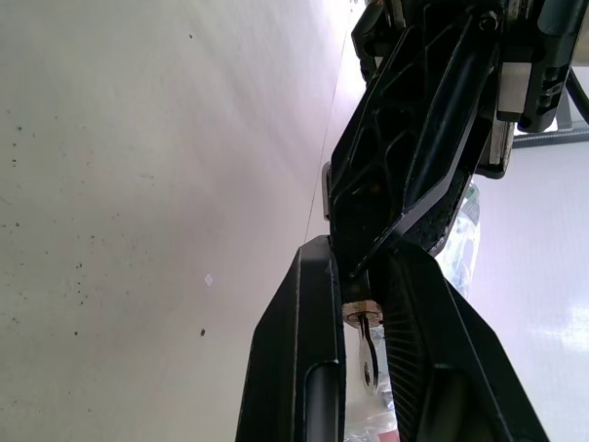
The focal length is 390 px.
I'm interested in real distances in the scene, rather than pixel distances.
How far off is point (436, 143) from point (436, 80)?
1.6 cm

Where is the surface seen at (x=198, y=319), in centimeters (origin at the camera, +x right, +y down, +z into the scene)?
(-4.9, 5.0, 19.4)

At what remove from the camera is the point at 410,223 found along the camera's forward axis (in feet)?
0.279

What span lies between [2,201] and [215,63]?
0.501 feet

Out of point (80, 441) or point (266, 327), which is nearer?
point (266, 327)

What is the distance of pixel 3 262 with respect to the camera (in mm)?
112

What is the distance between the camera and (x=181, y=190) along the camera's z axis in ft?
0.630

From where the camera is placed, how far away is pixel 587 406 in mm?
592

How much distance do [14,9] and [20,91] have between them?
2.6 centimetres

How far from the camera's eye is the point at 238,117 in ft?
0.819

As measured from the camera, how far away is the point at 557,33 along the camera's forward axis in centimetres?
9.0

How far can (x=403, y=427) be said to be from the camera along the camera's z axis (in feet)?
0.224

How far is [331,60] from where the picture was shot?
18.16 inches

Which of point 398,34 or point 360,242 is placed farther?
point 398,34

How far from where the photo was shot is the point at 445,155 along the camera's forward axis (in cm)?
9.0

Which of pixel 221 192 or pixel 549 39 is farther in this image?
pixel 221 192

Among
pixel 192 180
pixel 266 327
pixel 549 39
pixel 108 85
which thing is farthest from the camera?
pixel 192 180

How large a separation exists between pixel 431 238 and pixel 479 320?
55mm

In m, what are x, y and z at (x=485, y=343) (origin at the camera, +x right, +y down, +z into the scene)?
(0.032, 0.020, 0.064)

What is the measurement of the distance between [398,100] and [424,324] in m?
0.056

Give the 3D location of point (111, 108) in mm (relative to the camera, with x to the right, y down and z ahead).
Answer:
(-75, -46, 155)

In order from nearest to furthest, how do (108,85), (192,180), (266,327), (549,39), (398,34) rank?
(266,327)
(549,39)
(398,34)
(108,85)
(192,180)

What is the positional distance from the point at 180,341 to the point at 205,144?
105 mm
